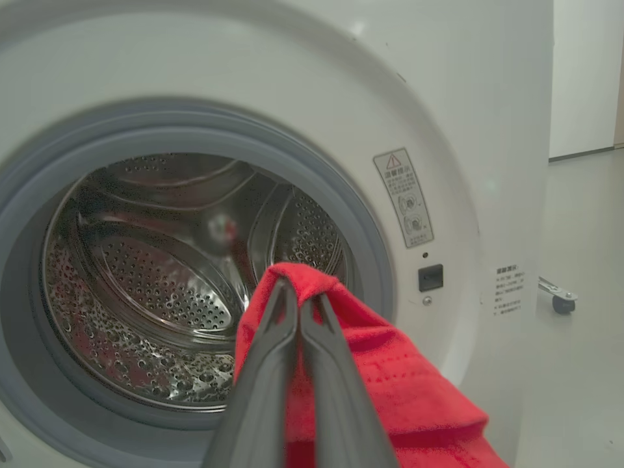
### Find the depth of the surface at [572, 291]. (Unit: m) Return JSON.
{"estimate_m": 1.008}

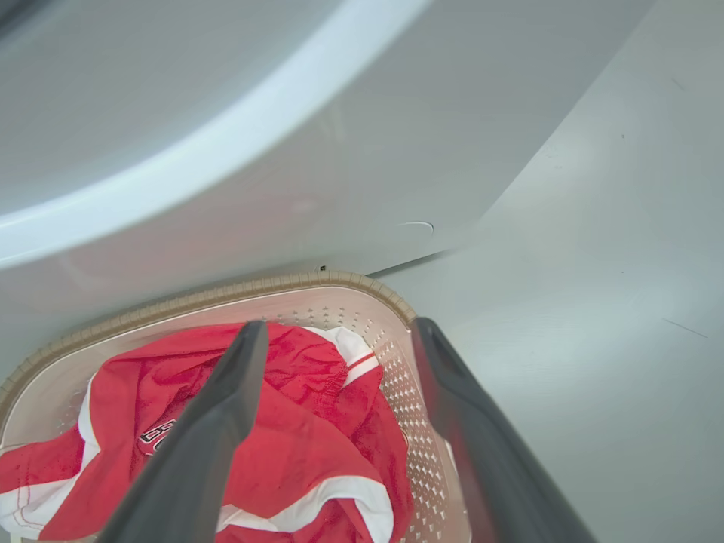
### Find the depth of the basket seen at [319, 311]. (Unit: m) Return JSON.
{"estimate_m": 0.279}

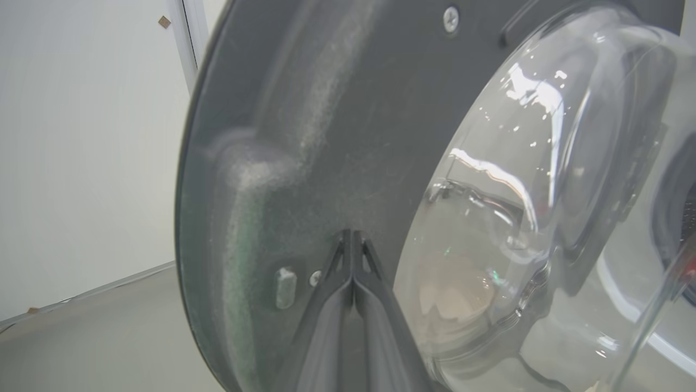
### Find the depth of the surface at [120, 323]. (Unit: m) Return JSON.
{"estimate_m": 0.577}

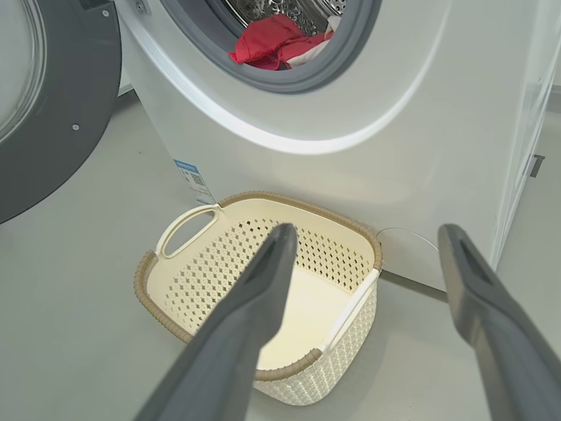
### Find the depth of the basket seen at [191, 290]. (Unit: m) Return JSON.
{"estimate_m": 0.560}

